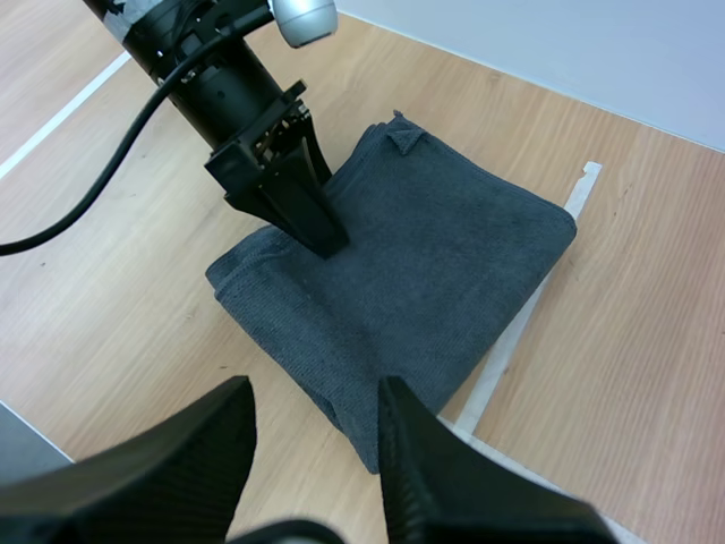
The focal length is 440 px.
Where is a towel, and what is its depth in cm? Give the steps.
Location: (451, 248)
Edges: (288, 373), (503, 181)
Apparent span = √((503 - 288)² + (373 - 181)²) = 288 px
Actual span ≈ 20.5 cm
Distance = focal length × actual span / apparent span = 440 × 20.5 / 288 = 31.3 cm
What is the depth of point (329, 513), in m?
0.266
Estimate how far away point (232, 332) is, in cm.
31.5
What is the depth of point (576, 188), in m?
0.345
